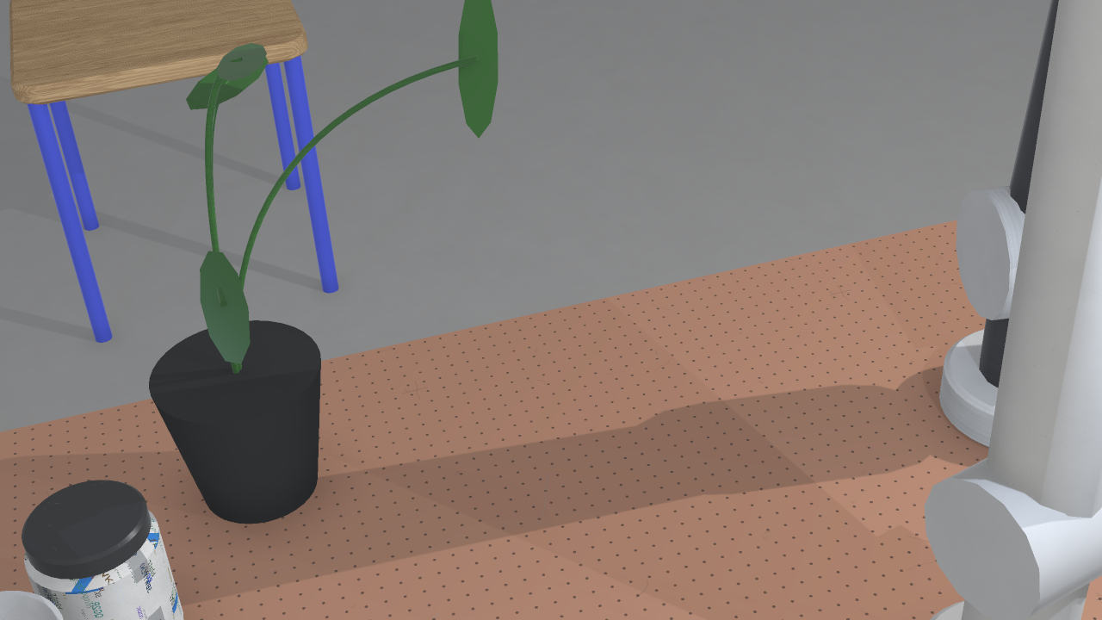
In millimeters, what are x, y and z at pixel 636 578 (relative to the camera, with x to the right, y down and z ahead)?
(54, 168, 878)

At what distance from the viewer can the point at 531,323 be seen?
1111 mm

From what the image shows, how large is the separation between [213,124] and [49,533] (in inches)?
10.06

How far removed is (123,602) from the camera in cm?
79.7

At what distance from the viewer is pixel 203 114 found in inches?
116.91

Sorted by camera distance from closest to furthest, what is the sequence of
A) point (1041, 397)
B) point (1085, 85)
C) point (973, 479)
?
point (1085, 85) < point (1041, 397) < point (973, 479)

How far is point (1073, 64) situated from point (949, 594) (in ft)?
1.33

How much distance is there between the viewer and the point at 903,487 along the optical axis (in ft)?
3.06

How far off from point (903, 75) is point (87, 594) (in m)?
2.48

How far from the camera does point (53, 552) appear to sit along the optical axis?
2.561 ft

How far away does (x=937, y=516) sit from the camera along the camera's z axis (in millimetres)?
709

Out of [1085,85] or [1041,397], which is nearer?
[1085,85]

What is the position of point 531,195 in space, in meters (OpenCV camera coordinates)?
(-0.036, -0.214, 2.620)

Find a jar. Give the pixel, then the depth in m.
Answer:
(100,554), 0.778 m

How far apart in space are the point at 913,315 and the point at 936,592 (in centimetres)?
29.6

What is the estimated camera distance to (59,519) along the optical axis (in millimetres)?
803

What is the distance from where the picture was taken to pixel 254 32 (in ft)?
7.08

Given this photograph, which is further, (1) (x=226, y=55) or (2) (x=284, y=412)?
(2) (x=284, y=412)
